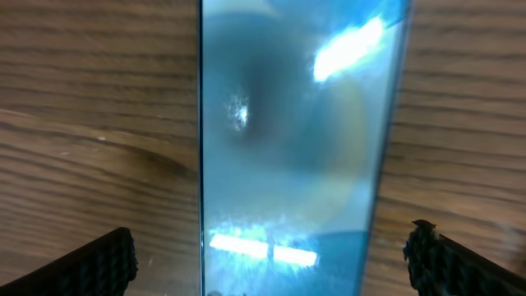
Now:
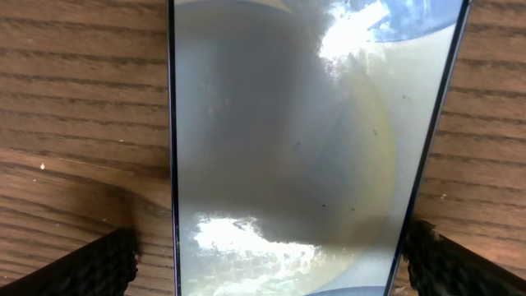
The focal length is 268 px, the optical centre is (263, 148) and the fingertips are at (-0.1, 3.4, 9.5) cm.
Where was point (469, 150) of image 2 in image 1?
[425, 119]
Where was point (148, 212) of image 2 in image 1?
[178, 174]
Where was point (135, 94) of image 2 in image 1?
[172, 82]
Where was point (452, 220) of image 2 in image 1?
[419, 178]
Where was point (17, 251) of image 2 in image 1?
[79, 207]
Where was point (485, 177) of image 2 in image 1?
[440, 141]
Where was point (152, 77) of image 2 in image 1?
[185, 69]
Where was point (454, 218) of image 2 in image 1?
[420, 176]
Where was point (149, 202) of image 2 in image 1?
[179, 166]
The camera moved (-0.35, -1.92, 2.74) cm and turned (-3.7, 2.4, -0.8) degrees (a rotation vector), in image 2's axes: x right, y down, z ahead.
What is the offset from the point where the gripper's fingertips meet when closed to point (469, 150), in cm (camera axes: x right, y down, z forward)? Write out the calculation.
Match in image 1: (425, 119)
Lens distortion: small
With the camera's turn undone = (425, 119) rotated by (3.7, -2.4, 0.8) degrees = (412, 104)
Parallax in x = 412 − 469 = -57 px
Pixels from centre = 412 − 263 = 149 px
Depth = (focal length × move right − pixels from centre × move ahead) / parallax = (268 × (-0.35) − 149 × 2.74) / (-57) = (-93.8 − 408.26) / (-57) = -502.06 / (-57) = 8.8 cm
Right of the camera = (x − centre x) × depth / focal length = (469 − 263) × 8.8 / 268 = 6.8 cm
Down from the camera = (y − centre y) × depth / focal length = (150 − 148) × 8.8 / 268 = 0.1 cm
From the fingertips = (right, down, depth) − fingertips = (6.8, 0.1, 8.8) − (-0.1, 3.4, 9.5) = (6.9, -3.3, -0.7) cm
If I closed now, would that point be between the fingertips? no
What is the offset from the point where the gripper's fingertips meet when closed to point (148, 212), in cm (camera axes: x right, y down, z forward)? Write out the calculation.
Match in image 1: (178, 174)
Lens distortion: small
With the camera's turn undone = (178, 174) rotated by (3.7, -2.4, 0.8) degrees = (166, 156)
Parallax in y = 156 − 212 = -56 px
Pixels from centre = 156 − 148 = 8 px
Depth = (focal length × move down − pixels from centre × move ahead) / parallax = (268 × (-1.92) − 8 × 2.74) / (-56) = (-514.56 − 21.92) / (-56) = -536.48 / (-56) = 9.6 cm
Right of the camera = (x − centre x) × depth / focal length = (148 − 263) × 9.6 / 268 = -4.1 cm
Down from the camera = (y − centre y) × depth / focal length = (212 − 148) × 9.6 / 268 = 2.3 cm
From the fingertips = (right, down, depth) − fingertips = (-4.1, 2.3, 9.6) − (-0.1, 3.4, 9.5) = (-4.0, -1.1, 0.1) cm
If I closed now, would that point be between the fingertips? maybe
